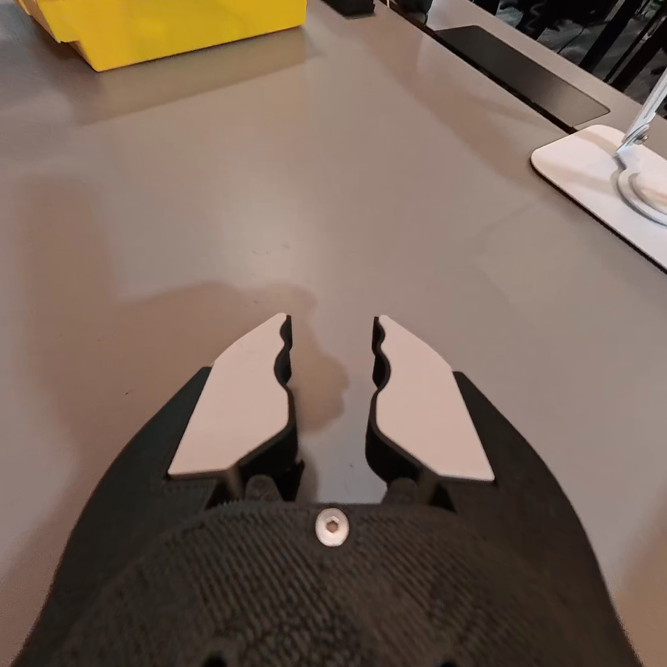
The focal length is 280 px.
Query: Please report the distance between the lens and the spot at pixel x=18, y=363. (Unit: mm) Return JSON.
Result: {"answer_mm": 153}
Query: Compare the spot at pixel x=530, y=142 with the spot at pixel x=406, y=239: which one is closer to the camera? Return JSON.
Result: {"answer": "spot at pixel x=406, y=239"}
Query: Estimate the true distance between the spot at pixel x=530, y=142 and the spot at pixel x=406, y=239. (Unit: mm) Return JSON.
Result: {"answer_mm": 228}
Query: how far between the spot at pixel x=63, y=388 and the spot at pixel x=18, y=363
(Unit: mm) Return JSON.
Result: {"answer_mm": 31}
Query: The spot at pixel x=85, y=180 — depth, in mm? Return JSON.
Result: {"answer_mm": 214}
Query: Depth-wise, which is further back, the spot at pixel x=63, y=388 or the spot at pixel x=598, y=267? Return JSON.
Result: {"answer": "spot at pixel x=598, y=267"}
